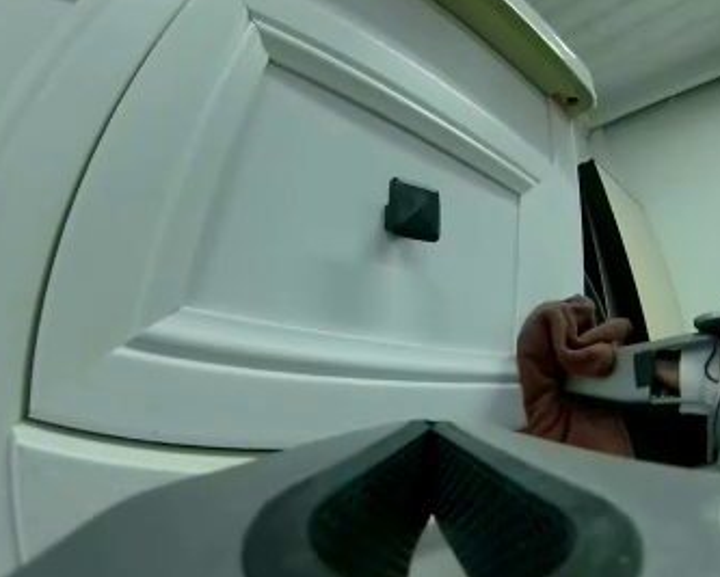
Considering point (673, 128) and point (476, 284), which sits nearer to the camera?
point (476, 284)

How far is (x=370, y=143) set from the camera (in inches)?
6.58

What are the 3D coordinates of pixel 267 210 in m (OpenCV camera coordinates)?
(-0.041, -0.033, 0.140)

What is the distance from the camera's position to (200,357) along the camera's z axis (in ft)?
0.393

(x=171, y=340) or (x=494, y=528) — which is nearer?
(x=494, y=528)

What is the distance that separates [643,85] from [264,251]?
3265 millimetres

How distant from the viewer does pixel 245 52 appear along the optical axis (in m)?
0.132

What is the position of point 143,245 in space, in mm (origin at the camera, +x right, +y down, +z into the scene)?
(-81, -14, 114)

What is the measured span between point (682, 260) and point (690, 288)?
0.700 ft

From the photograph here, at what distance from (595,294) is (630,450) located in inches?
67.26

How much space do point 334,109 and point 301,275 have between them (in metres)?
0.089

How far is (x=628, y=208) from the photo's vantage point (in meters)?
1.594

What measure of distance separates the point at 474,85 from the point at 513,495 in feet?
0.838

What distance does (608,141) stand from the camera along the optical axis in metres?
2.140

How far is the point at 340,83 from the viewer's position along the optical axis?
0.156m

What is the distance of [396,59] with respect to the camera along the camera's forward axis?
169 mm

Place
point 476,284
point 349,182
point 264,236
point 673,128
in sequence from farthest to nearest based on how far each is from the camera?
1. point 673,128
2. point 476,284
3. point 349,182
4. point 264,236

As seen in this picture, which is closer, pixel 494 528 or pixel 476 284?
pixel 494 528

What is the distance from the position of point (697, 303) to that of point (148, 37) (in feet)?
8.823

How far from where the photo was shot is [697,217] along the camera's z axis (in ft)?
4.902

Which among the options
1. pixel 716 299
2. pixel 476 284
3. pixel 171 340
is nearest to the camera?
pixel 171 340

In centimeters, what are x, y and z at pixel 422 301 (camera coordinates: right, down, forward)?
(3.4, 0.7, 17.5)

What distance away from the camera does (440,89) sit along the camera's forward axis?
184 millimetres
